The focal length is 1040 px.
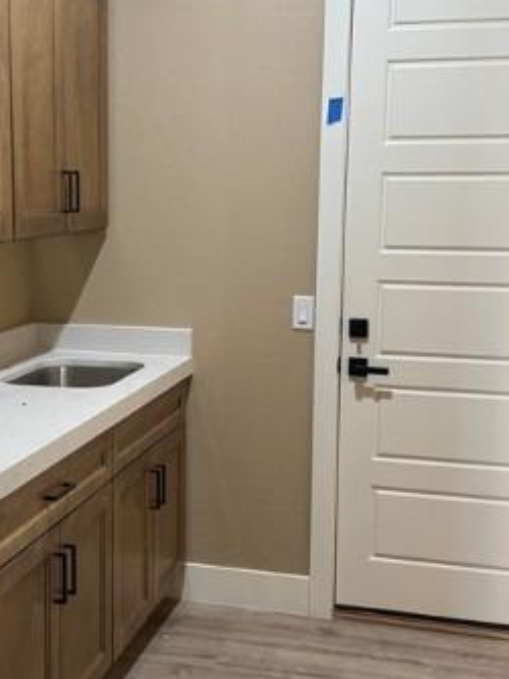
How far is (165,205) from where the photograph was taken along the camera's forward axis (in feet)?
12.2

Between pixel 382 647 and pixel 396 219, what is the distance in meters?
1.46

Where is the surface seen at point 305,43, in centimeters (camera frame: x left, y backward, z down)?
(-17, -356, -101)

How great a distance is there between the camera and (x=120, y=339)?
3.81 metres

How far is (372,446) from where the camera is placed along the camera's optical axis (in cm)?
370

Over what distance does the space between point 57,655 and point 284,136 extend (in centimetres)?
191

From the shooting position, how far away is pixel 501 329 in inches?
140

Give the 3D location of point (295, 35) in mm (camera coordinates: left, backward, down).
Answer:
(-134, -3559, -1038)

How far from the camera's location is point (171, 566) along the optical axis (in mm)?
3708

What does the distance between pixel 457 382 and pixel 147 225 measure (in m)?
1.23

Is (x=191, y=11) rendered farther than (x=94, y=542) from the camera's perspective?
Yes

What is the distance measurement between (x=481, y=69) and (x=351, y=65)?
0.42 m

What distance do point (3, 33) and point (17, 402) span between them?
41.4 inches

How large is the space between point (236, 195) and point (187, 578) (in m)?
1.44

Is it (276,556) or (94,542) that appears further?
(276,556)

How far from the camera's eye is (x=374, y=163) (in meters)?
3.56

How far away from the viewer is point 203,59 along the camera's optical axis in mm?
3634

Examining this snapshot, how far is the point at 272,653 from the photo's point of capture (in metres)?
3.49

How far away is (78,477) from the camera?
2.71m

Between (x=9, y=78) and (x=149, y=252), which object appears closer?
(x=9, y=78)

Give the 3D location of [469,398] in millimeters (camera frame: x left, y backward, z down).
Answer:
(-729, -3609, 201)
